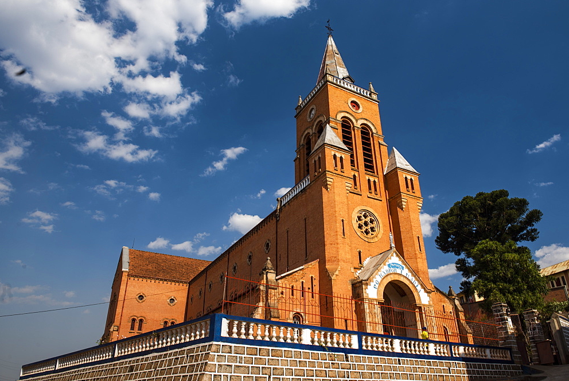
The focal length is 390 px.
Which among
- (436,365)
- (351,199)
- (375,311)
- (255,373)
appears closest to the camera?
(255,373)

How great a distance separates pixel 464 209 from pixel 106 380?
31101 millimetres

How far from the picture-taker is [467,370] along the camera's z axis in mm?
16243

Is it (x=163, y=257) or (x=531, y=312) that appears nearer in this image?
(x=531, y=312)

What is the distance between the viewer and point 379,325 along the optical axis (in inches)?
789

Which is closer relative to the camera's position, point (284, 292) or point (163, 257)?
point (284, 292)

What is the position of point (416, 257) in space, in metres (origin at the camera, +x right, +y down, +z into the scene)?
(8.48, 4.28, 25.00)

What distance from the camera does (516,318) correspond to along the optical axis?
2623 centimetres

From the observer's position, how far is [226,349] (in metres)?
10.7

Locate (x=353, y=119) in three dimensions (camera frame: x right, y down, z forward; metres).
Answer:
(5.43, -5.60, 30.60)

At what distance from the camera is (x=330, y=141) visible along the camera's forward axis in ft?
85.6

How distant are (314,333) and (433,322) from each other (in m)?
12.5

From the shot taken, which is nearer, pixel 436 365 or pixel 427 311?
pixel 436 365

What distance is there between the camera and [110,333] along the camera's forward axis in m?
40.4

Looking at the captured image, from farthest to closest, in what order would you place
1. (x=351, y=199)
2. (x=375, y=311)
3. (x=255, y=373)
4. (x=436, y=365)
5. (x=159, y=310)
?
(x=159, y=310)
(x=351, y=199)
(x=375, y=311)
(x=436, y=365)
(x=255, y=373)

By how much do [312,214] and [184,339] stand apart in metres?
14.1

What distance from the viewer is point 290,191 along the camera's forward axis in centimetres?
2856

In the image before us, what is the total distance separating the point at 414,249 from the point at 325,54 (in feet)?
70.6

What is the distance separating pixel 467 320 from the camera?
1896cm

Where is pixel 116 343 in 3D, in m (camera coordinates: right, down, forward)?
(-6.47, 5.88, 15.02)

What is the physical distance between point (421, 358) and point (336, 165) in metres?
13.2

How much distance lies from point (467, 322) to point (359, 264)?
343 inches

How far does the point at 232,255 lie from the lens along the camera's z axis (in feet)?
124
